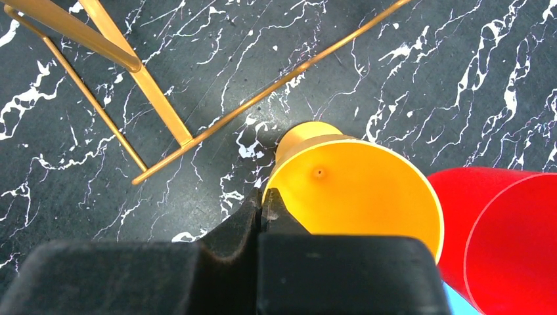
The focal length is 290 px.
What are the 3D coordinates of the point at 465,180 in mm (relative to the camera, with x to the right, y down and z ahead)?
(109, 12, 165)

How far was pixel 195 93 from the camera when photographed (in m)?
0.267

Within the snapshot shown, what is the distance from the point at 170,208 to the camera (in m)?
0.276

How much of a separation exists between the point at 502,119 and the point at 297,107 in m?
0.233

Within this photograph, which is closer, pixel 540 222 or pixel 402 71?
pixel 540 222

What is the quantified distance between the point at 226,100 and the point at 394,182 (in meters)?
0.175

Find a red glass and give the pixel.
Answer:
(506,230)

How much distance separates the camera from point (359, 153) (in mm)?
173

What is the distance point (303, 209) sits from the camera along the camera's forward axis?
0.652 feet

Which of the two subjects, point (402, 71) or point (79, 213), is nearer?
point (79, 213)

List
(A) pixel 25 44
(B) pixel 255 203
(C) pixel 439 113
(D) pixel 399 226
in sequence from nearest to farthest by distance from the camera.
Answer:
(B) pixel 255 203 → (D) pixel 399 226 → (A) pixel 25 44 → (C) pixel 439 113

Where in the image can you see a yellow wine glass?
(355, 190)

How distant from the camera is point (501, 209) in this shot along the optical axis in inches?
7.48

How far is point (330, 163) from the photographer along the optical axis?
206 mm

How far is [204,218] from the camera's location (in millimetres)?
282

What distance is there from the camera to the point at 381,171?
16.6 cm

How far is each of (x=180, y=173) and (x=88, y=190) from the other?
86mm

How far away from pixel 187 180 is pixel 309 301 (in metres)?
0.263

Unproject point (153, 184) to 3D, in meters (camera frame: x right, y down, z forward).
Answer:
(-0.120, 0.023, 0.272)
